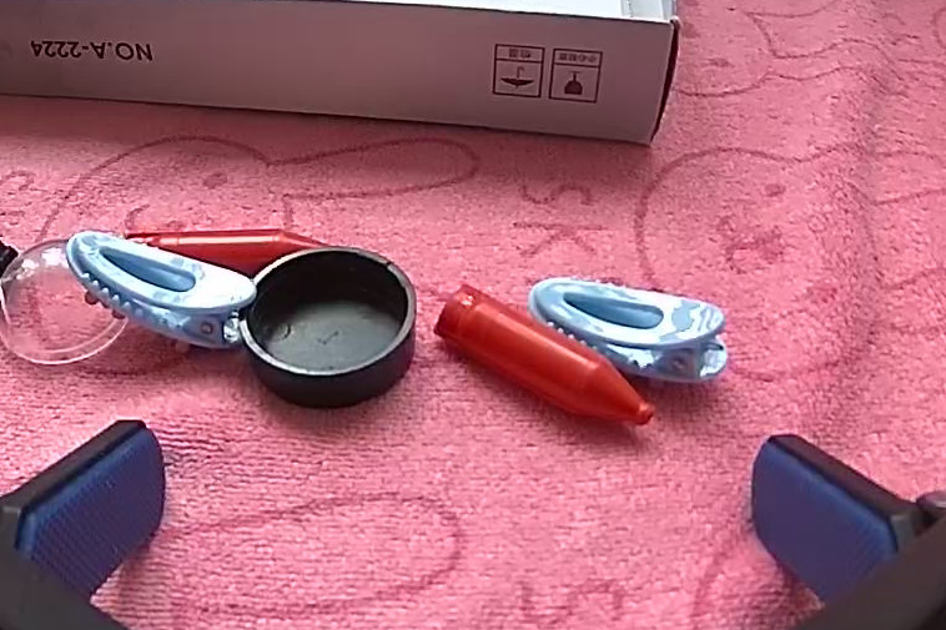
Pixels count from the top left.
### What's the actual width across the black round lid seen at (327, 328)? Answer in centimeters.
Best guess: 3.3 centimeters.

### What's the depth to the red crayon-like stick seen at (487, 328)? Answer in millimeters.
176 millimeters, roughly.

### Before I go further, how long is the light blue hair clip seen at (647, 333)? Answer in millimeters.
Maybe 38 millimeters.

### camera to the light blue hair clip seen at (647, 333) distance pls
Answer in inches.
Roughly 6.7 inches.

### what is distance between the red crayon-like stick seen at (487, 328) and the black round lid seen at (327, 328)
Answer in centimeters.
Looks like 3.2 centimeters.

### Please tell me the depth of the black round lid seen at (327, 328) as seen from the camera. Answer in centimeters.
Approximately 18.1 centimeters.

